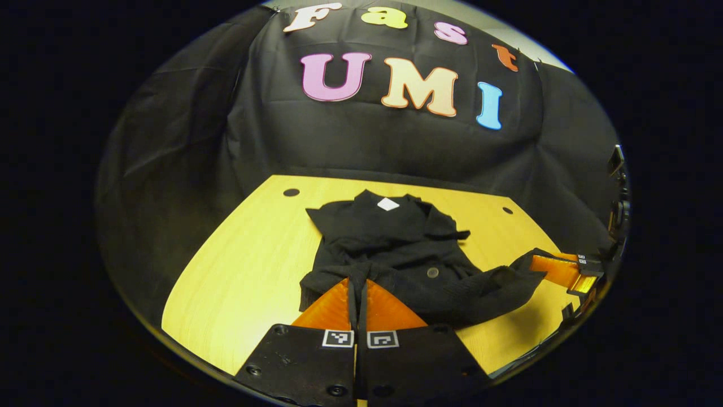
how far away is the point at (317, 308) from the camera in this shot
Answer:
about 8.9 cm
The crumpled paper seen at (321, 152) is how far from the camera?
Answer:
no crumpled paper in this image
Locate the garment with one point.
Answer:
(395, 254)
What's the z-distance of the point at (228, 165) from the camera?
Answer:
about 67.6 cm
